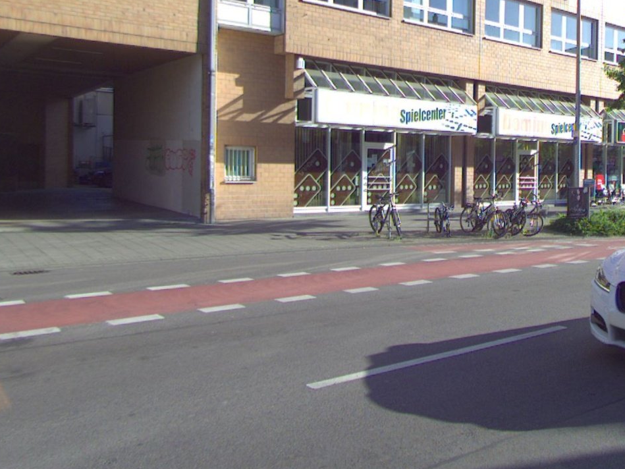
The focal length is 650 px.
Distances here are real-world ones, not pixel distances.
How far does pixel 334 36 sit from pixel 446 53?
15.2ft

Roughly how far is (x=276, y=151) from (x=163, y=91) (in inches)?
152

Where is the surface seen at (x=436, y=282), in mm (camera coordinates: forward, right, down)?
(9318, 1788, 662)

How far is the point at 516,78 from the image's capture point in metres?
23.9

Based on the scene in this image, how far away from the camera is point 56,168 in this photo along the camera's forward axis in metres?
32.1

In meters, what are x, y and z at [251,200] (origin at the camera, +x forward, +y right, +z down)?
(19.48, -1.71, -0.96)

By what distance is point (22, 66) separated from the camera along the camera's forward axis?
2255cm

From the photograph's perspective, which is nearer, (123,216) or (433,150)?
(123,216)

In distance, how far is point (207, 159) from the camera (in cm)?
1795

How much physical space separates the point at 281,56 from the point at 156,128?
450 cm

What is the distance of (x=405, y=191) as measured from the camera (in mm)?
22745

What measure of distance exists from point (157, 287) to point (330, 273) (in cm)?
257

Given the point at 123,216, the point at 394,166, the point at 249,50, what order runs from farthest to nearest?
1. the point at 394,166
2. the point at 249,50
3. the point at 123,216

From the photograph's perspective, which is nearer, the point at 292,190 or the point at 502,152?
the point at 292,190

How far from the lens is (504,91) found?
90.0ft

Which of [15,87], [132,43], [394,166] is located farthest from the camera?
[15,87]

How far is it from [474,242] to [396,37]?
342 inches

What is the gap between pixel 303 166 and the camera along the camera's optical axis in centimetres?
2050

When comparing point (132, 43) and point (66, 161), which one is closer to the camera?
point (132, 43)

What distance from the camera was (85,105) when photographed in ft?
122

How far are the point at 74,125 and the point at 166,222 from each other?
914 inches

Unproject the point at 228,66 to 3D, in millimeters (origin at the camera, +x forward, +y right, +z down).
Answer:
(18678, -2340, -4569)

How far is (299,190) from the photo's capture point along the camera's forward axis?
67.6 ft
